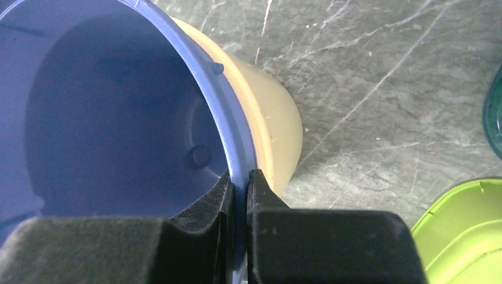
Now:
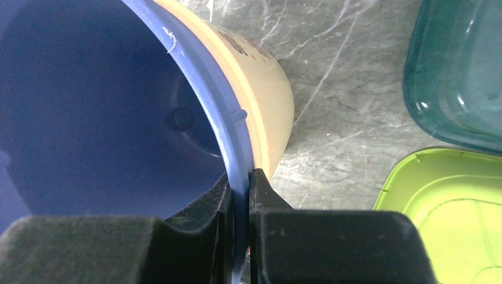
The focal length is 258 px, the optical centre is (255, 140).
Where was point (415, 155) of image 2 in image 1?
[479, 183]
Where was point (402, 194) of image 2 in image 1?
[452, 222]
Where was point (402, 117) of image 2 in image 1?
[474, 136]
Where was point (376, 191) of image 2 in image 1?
[420, 211]
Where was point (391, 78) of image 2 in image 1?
[472, 88]
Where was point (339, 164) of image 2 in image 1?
[383, 173]
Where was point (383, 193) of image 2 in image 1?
[428, 215]
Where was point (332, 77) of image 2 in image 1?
[397, 75]
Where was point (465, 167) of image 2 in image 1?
out of view
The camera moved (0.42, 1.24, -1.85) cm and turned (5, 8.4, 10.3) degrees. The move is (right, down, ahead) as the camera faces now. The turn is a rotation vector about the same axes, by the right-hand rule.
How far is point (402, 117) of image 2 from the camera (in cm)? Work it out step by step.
Same point in image 1: (474, 136)
Lens distortion: small
With the camera's turn undone = (474, 136) rotated by (-5, -8.4, -10.3) degrees = (414, 126)
Disparity in x = 414 - 402 = 12 px
Pixels from centre = 414 - 255 = 159 px
Depth = (focal length * move right - pixels from centre * move ahead) / disparity = (258 * 0.42 - 159 * (-1.85)) / 12 = (108.36 - (-294.15)) / 12 = 402.51 / 12 = 33.5 cm
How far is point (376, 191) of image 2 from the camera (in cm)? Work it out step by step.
Same point in image 1: (420, 211)
Lens distortion: small
With the camera's turn undone = (420, 211) rotated by (-5, -8.4, -10.3) degrees = (385, 203)
Disparity in y = 203 - 191 = 12 px
Pixels from centre = 203 - 140 = 63 px
Depth = (focal length * move down - pixels from centre * move ahead) / disparity = (258 * 1.24 - 63 * (-1.85)) / 12 = (319.92 - (-116.55)) / 12 = 436.47 / 12 = 36.4 cm
